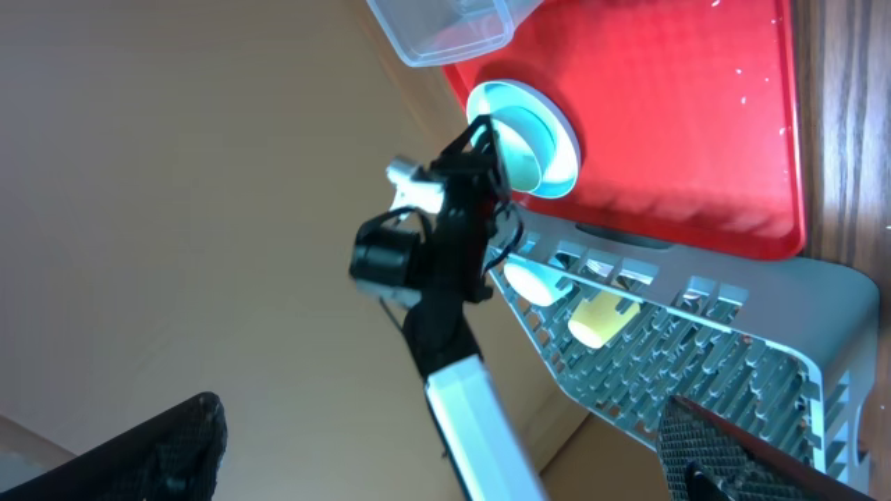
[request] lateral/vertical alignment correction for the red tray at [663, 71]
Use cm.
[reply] right by 19.6, then up by 4.9
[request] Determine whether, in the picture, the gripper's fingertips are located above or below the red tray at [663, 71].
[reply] below
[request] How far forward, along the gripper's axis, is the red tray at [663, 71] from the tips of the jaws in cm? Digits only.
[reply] 36.0
